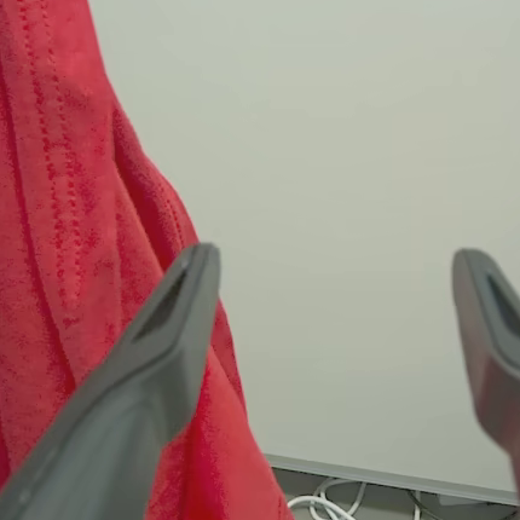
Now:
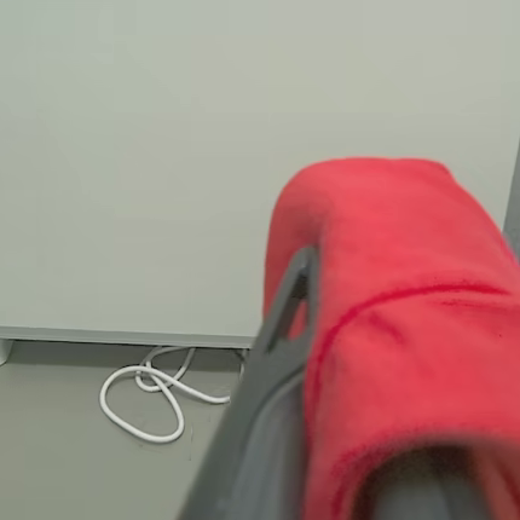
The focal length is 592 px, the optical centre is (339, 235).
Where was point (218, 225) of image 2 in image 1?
[407, 363]
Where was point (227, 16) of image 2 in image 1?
[433, 172]
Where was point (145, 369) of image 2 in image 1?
[319, 500]
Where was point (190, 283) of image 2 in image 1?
[374, 418]
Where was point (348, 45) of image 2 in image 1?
out of view
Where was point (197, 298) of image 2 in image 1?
[380, 434]
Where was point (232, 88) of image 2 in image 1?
[432, 236]
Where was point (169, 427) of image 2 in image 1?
out of view
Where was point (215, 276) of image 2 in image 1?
[400, 413]
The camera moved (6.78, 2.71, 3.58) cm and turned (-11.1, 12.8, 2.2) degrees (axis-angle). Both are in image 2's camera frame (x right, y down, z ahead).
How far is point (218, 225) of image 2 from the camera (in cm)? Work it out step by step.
Match in image 1: (407, 363)
Lens distortion: small
Without the rotation = (407, 363) rotated by (11.1, -12.8, -2.2) degrees = (276, 246)
Parallax in x = 276 − 218 = 58 px
Pixels from centre = 276 − 339 = -63 px
Depth = (focal length × move right − pixels from centre × move ahead) / parallax = (592 × 6.78 − (-63) × 3.58) / 58 = (4013.76 − (-225.54)) / 58 = 4239.3 / 58 = 73.1 cm
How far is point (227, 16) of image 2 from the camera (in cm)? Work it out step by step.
Match in image 1: (433, 172)
Lens distortion: small
Without the rotation = (433, 172) rotated by (11.1, -12.8, -2.2) degrees = (296, 52)
Parallax in x = 296 − 227 = 69 px
Pixels from centre = 296 − 339 = -43 px
Depth = (focal length × move right − pixels from centre × move ahead) / parallax = (592 × 6.78 − (-43) × 3.58) / 69 = (4013.76 − (-153.94)) / 69 = 4167.7 / 69 = 60.4 cm
